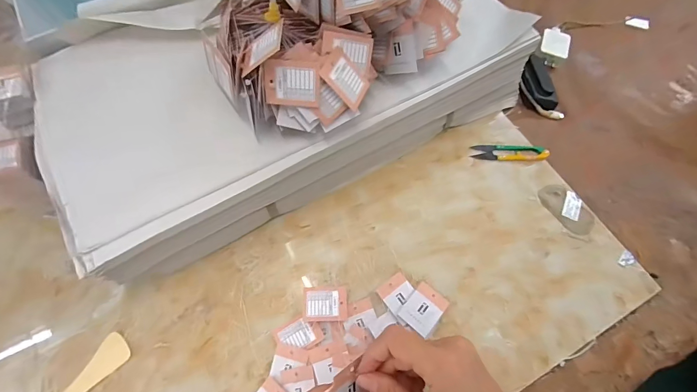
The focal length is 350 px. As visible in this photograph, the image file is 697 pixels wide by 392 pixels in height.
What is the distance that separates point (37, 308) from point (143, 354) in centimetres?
14.3

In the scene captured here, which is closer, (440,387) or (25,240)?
(440,387)

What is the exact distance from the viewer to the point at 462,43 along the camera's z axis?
0.414m

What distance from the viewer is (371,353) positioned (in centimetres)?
25.2

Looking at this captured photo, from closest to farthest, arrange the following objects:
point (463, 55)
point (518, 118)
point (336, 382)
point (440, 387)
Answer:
point (440, 387)
point (336, 382)
point (463, 55)
point (518, 118)

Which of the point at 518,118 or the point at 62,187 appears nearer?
the point at 62,187

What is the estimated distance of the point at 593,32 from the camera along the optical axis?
2.065ft

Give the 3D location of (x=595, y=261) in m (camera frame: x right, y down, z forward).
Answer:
(0.304, 0.080, 0.432)

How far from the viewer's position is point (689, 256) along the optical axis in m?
0.440

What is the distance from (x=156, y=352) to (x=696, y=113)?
0.834 metres

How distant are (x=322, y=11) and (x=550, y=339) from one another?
42.5 cm

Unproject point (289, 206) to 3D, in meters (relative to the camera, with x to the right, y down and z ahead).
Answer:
(-0.072, 0.013, 0.430)

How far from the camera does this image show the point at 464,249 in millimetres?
434

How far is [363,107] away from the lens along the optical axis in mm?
389

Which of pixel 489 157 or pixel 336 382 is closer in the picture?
pixel 336 382

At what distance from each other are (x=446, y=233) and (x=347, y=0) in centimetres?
28.8

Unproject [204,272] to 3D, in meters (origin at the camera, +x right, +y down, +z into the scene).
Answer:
(-0.173, 0.091, 0.420)

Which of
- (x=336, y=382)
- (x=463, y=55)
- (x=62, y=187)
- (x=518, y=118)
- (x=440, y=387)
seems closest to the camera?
(x=440, y=387)

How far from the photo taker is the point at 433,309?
0.397m

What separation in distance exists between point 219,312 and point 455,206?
319 millimetres

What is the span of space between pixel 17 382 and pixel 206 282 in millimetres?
210

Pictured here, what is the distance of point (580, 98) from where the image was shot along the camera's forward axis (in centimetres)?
54.6

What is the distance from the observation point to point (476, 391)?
21.9 centimetres
